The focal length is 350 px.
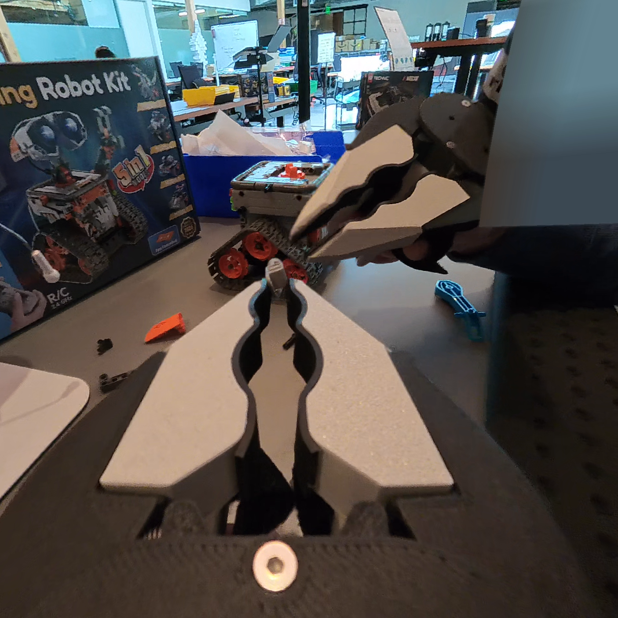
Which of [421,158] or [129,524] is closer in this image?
[129,524]

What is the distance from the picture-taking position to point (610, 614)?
0.156 meters

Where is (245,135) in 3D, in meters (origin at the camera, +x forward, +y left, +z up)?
(0.531, 0.097, 0.257)

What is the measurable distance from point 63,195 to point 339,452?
0.415 m

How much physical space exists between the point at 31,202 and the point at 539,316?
486mm

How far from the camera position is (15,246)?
322 millimetres

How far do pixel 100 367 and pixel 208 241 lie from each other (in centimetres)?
27.7

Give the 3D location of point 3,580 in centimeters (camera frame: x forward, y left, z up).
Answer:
(4.6, 4.4, -3.9)

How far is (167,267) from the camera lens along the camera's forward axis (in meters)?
0.462

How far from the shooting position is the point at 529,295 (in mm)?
359

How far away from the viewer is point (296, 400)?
11.05 inches

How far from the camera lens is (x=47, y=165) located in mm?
335

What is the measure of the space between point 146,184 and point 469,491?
480 millimetres

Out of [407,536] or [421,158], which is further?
[421,158]

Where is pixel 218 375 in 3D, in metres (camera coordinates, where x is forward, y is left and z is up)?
(0.085, 0.023, -0.017)

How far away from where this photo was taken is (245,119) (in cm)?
300.2

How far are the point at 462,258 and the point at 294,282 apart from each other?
0.885 feet

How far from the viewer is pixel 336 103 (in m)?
5.034

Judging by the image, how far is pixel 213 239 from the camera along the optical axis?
53.3 cm

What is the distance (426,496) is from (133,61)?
509 mm

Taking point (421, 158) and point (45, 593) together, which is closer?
point (45, 593)
